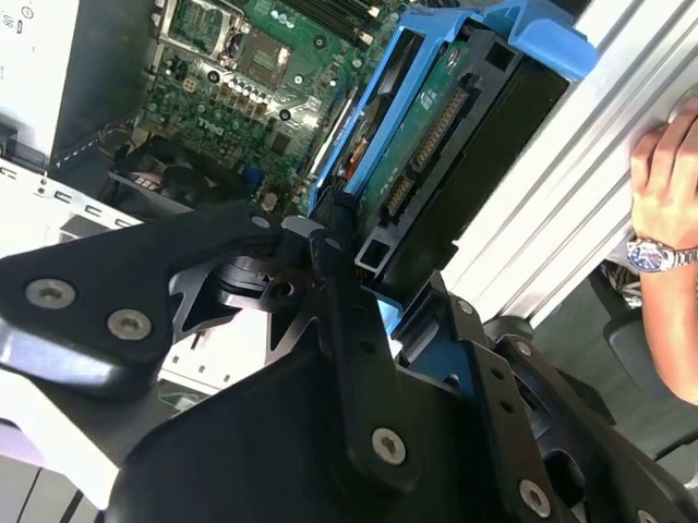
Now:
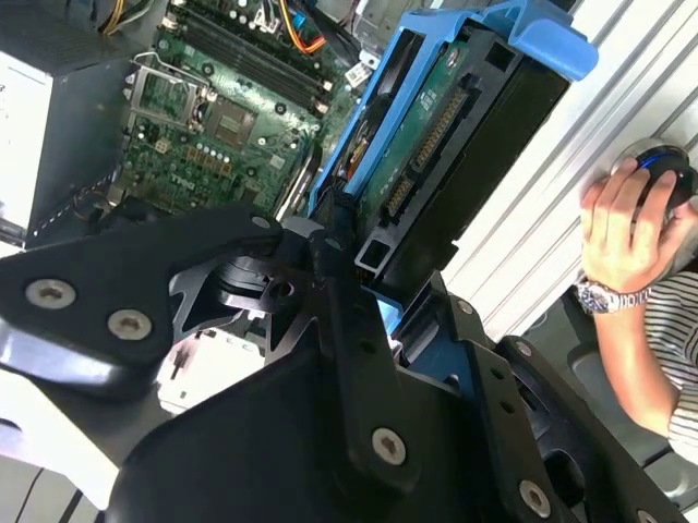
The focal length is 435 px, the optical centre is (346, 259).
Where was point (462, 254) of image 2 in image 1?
[505, 210]
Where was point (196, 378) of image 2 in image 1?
[215, 354]
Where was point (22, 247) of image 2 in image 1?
[44, 176]
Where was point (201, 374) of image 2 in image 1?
[219, 350]
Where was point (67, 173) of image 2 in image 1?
[92, 101]
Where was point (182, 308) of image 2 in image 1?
on the gripper
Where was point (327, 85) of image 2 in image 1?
[374, 11]
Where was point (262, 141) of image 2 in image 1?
[298, 79]
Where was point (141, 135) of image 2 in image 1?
[168, 72]
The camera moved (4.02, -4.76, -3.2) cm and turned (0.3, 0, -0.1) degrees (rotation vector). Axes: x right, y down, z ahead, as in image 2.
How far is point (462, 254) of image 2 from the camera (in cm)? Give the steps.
In image 1: (505, 210)
Lens distortion: small
Corrected for the turn = (505, 210) rotated by (-0.3, 0, 0.1) degrees = (505, 213)
Shift in x = 505 - 462 = 43 px
Pixels from centre = 505 - 346 = 159 px
Depth = (focal length * move right - pixels from centre * move ahead) / shift = (435 * 4.02 - 159 * (-3.2)) / 43 = (1748.7 - (-508.8)) / 43 = 2257.5 / 43 = 52.5 cm
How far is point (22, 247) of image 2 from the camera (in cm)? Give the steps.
In image 1: (44, 176)
Lens distortion: small
Corrected for the turn = (44, 176) rotated by (-0.3, 0, 0.1) degrees = (44, 178)
Shift in y = 178 - 247 = -69 px
Pixels from centre = 178 - 259 = -81 px
Depth = (focal length * move down - pixels from centre * move ahead) / shift = (435 * (-4.76) - (-81) * (-3.2)) / (-69) = (-2070.6 - 259.2) / (-69) = -2329.8 / (-69) = 33.8 cm
